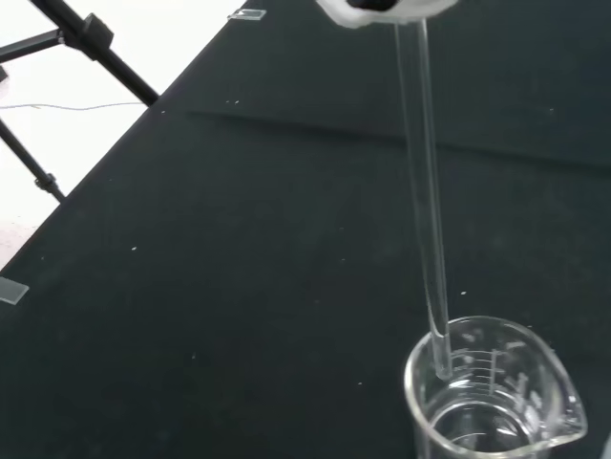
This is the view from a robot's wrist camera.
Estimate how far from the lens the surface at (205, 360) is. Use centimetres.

around 41.3cm

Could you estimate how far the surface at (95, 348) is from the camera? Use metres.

around 0.438m

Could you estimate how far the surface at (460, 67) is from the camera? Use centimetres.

around 57.6cm

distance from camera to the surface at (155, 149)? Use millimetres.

around 585mm

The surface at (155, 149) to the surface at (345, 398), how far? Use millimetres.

around 333mm

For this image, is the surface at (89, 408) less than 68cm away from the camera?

yes

